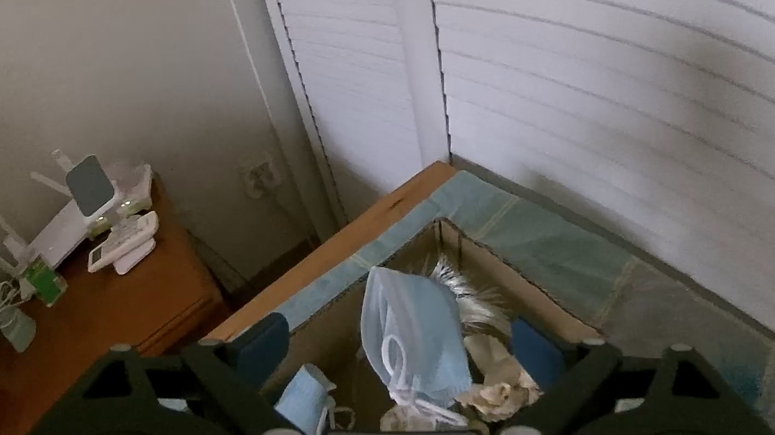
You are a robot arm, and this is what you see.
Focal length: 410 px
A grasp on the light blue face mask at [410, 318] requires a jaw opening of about 2.2 inches.
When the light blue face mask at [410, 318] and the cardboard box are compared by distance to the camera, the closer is the light blue face mask.
